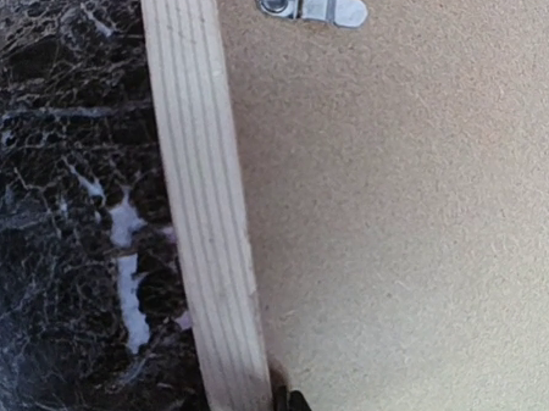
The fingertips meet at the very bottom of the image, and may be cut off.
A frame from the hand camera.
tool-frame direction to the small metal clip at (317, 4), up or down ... Up.
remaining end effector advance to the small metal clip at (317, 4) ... 4.3 centimeters.
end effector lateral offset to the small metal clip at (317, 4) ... Right 1.8 centimeters.
